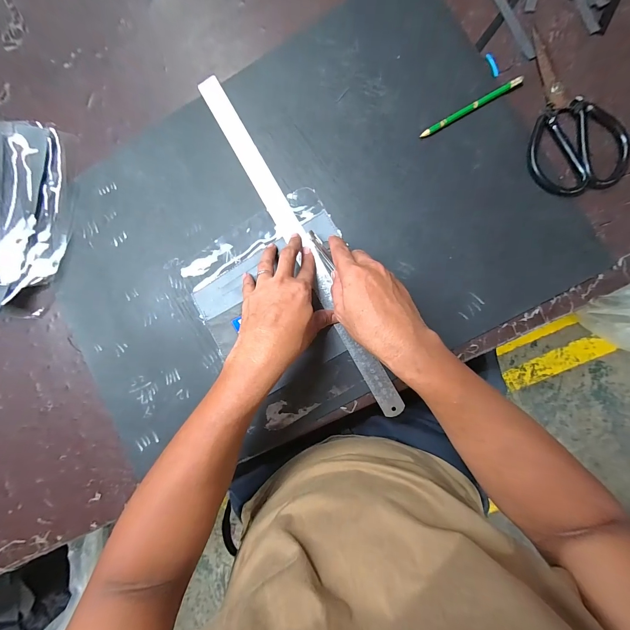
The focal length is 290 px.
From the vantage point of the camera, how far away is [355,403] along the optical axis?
1.249 ft

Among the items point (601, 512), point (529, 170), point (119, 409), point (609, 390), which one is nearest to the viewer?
point (601, 512)

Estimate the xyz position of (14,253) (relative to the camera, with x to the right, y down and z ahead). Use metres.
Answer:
(-0.423, -0.086, 0.409)

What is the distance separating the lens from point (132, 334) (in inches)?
16.48

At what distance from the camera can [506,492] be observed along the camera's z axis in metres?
0.28

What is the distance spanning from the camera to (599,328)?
955mm

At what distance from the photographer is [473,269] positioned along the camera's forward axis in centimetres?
36.6

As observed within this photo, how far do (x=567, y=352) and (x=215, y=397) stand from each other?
4.231ft

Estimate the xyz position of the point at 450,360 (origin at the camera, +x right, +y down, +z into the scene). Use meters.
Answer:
(0.131, 0.044, 0.280)

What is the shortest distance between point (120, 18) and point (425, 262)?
1.913 ft

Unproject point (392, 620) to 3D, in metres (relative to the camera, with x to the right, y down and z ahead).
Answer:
(0.058, 0.226, 0.215)

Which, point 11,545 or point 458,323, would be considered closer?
point 458,323

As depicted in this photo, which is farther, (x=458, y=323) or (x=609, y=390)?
(x=609, y=390)

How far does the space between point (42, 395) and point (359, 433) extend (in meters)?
0.48

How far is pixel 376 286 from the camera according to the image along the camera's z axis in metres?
0.29

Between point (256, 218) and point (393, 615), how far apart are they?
0.43 metres

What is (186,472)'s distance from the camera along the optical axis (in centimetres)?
26.8

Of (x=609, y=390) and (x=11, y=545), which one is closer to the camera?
(x=11, y=545)

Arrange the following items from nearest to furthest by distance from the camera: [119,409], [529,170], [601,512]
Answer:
[601,512], [529,170], [119,409]

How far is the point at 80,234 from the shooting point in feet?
1.41

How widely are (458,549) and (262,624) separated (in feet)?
0.56

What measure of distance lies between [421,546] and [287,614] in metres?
0.12

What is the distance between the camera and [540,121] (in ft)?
1.19
